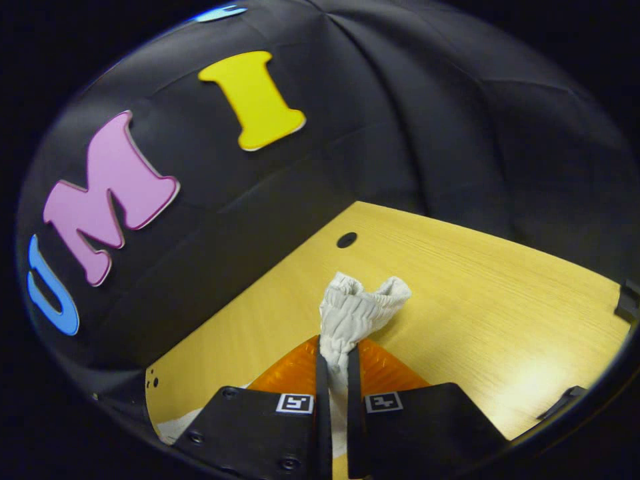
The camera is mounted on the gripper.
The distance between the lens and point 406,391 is 6.2cm.
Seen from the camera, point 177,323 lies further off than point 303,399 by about 43.8cm.
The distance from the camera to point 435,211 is 62.7cm.
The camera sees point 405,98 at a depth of 45.0cm.
